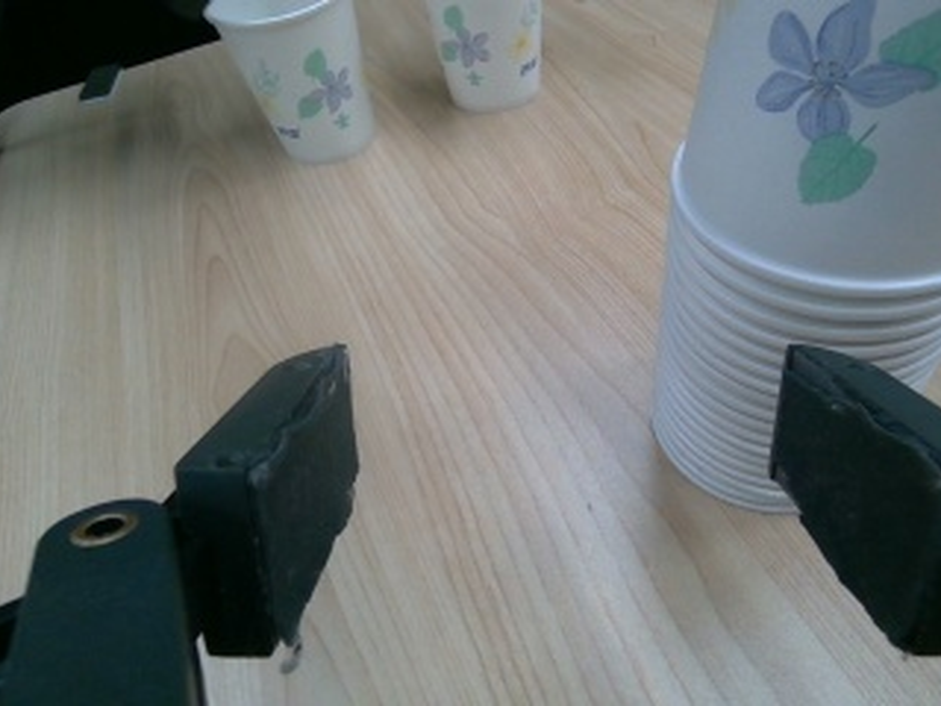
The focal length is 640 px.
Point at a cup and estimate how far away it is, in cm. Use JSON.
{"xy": [486, 30], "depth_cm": 32.6}
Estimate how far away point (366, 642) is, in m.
0.184
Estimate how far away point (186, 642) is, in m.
0.051
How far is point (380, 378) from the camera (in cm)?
24.8
